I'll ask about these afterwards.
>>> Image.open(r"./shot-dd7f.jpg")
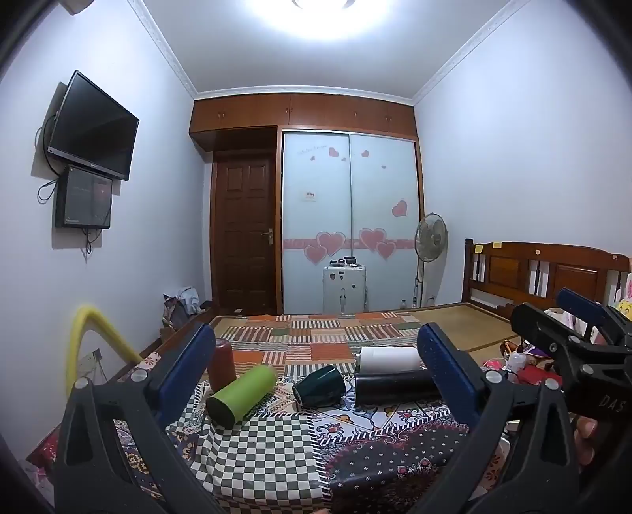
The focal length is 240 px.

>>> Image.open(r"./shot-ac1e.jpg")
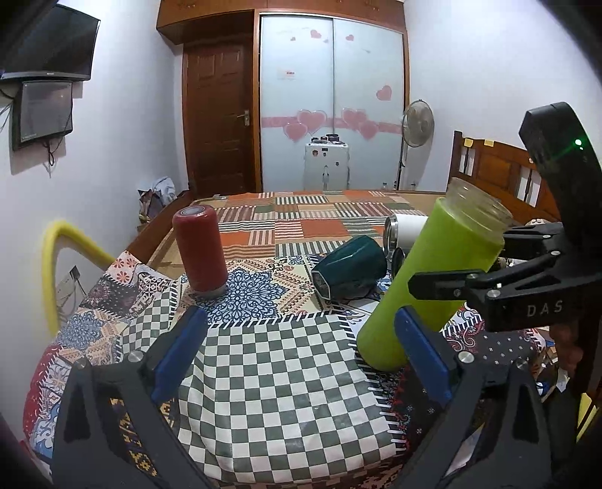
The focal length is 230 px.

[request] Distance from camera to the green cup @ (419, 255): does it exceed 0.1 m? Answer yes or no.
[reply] yes
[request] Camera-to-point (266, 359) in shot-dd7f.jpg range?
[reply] about 0.94 m
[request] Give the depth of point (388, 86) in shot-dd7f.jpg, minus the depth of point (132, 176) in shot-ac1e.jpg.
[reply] 0.69 m
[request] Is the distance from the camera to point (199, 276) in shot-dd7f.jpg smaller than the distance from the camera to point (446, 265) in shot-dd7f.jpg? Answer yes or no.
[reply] no
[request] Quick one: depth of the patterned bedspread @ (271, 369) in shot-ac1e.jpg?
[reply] about 0.20 m
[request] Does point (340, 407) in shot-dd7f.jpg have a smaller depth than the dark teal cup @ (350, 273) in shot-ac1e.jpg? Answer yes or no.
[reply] no
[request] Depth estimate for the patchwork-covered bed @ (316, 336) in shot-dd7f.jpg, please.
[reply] about 1.22 m
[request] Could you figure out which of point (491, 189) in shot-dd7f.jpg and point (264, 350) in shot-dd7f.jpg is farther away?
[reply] point (491, 189) in shot-dd7f.jpg
